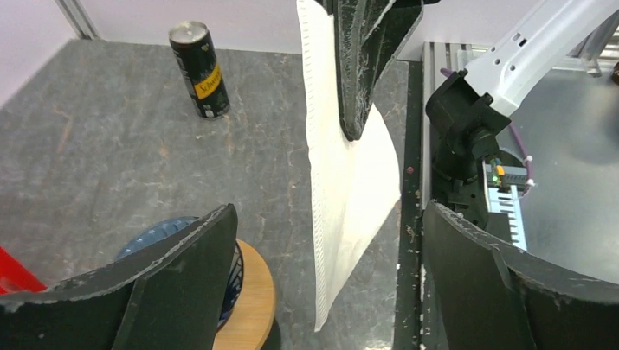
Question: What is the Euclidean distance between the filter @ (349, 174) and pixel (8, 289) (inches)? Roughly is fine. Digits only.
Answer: 15

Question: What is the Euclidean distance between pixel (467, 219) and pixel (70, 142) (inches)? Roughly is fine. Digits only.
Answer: 24

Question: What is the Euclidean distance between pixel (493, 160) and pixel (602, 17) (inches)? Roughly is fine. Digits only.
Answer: 9

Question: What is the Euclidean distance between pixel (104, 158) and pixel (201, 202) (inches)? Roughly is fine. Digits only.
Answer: 7

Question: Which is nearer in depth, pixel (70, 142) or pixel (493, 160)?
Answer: pixel (493, 160)

